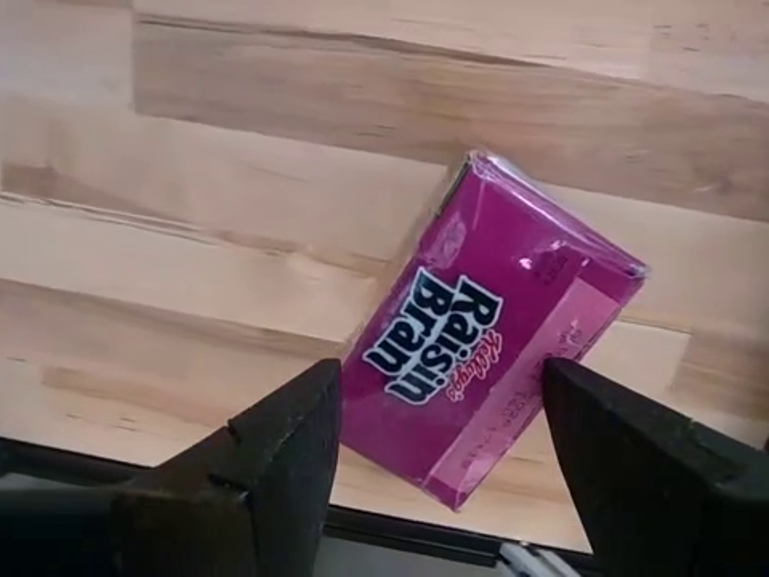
- Estimate how far from the lens the Raisin Bran box near [513, 286] is.
A: 26.2 cm B: 16.4 cm C: 41.8 cm D: 10.3 cm
- D: 10.3 cm
- In this picture, the Raisin Bran box near [513, 286] is left of the gripper or right?
A: right B: left
- A: right
